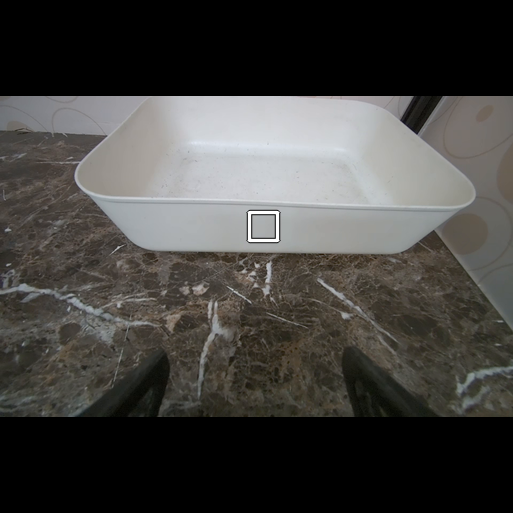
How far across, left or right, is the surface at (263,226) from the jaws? 0.8 cm to the right
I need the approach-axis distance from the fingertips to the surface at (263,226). ~9.4 cm
